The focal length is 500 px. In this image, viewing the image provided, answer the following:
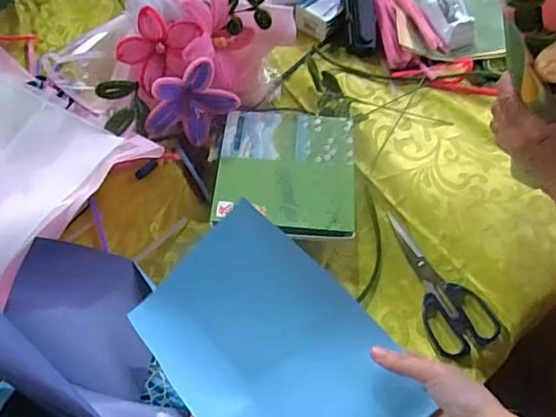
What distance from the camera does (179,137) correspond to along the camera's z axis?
0.681 meters

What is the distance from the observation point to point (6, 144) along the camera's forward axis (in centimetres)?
61.6

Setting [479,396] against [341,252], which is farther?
[341,252]

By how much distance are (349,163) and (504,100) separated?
0.191 meters

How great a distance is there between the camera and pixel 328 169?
2.039ft

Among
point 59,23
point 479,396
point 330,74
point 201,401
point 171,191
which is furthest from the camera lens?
point 59,23

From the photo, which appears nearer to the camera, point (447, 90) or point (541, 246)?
point (541, 246)

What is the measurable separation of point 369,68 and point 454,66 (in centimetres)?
12.3

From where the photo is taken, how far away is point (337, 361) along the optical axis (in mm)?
465

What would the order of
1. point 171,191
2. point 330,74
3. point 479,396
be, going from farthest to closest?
1. point 330,74
2. point 171,191
3. point 479,396

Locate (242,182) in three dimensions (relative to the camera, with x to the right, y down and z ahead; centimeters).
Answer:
(-4.4, -3.3, 61.2)

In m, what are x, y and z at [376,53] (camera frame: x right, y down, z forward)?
(0.153, -0.243, 0.771)

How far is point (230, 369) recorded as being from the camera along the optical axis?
47.6 centimetres

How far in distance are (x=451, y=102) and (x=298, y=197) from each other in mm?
301

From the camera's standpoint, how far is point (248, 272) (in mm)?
479

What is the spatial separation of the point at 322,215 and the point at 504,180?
263 mm

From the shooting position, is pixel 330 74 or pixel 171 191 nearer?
pixel 171 191

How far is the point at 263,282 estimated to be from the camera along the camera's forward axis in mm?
478

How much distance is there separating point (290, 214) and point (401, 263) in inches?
5.91

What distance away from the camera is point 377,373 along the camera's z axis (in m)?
0.455

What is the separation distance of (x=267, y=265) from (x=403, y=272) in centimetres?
21.3

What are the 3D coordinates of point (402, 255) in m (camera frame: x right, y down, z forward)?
(0.153, 0.057, 0.622)

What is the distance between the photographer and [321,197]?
602mm
